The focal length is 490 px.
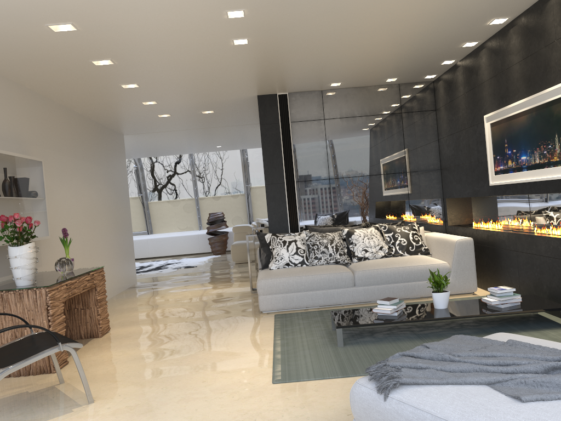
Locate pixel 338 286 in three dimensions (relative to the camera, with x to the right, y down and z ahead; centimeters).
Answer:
(69, 90, 576)

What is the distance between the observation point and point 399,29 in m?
4.82

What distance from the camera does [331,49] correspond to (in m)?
5.27

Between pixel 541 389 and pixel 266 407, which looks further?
pixel 266 407

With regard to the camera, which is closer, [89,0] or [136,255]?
[89,0]

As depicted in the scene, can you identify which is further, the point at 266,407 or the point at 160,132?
the point at 160,132

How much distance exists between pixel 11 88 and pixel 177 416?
13.7ft

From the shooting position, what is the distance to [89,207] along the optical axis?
735 centimetres

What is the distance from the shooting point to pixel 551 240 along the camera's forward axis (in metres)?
4.48

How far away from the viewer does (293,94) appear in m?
7.12

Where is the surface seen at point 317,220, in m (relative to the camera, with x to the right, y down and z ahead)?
(0.54, 0.14, 7.14)

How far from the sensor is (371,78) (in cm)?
668

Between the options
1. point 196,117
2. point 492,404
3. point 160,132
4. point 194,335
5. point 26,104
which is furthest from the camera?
point 160,132

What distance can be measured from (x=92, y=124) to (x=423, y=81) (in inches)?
204

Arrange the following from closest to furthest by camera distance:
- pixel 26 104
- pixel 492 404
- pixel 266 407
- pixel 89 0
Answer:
pixel 492 404 → pixel 266 407 → pixel 89 0 → pixel 26 104

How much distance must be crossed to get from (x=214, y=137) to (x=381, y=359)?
7.88 metres

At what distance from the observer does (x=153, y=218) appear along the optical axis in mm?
15011

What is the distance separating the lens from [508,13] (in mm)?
4635

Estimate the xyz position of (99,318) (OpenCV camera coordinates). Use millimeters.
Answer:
(-1974, 1179, 5295)

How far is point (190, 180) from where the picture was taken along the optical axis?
14770 millimetres

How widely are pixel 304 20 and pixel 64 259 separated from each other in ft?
10.9

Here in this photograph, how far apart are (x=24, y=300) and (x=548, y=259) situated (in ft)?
15.5

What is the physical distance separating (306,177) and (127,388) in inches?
166
